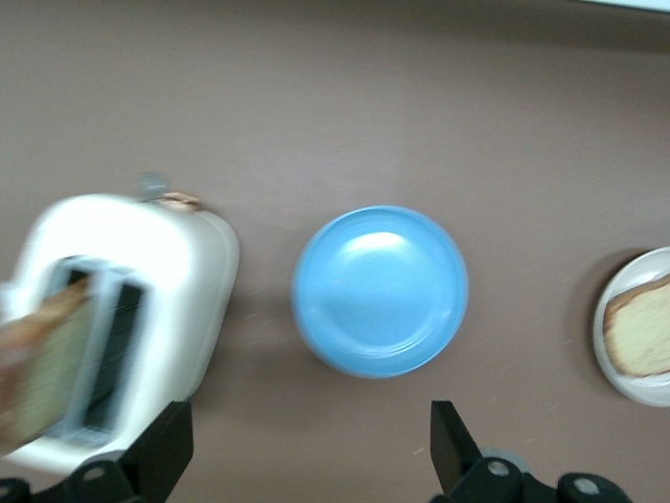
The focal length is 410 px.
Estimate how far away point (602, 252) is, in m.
0.51
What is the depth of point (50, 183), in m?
0.46
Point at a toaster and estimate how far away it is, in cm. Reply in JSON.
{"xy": [157, 259], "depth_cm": 31.8}
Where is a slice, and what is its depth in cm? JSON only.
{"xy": [639, 313], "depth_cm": 49.0}
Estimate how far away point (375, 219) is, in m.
0.47
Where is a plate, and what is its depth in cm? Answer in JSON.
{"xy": [380, 292], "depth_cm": 48.7}
